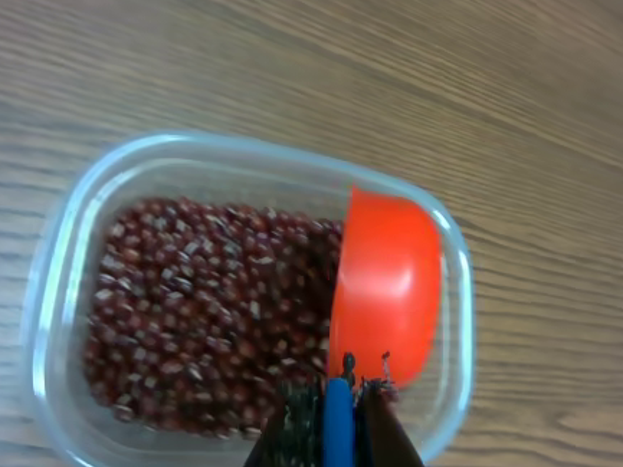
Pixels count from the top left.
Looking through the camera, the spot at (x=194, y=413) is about 16.8 cm away.
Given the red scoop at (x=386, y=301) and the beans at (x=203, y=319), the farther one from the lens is the beans.
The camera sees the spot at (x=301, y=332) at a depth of 18.7 cm.
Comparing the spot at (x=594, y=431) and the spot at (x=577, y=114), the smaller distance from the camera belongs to the spot at (x=594, y=431).
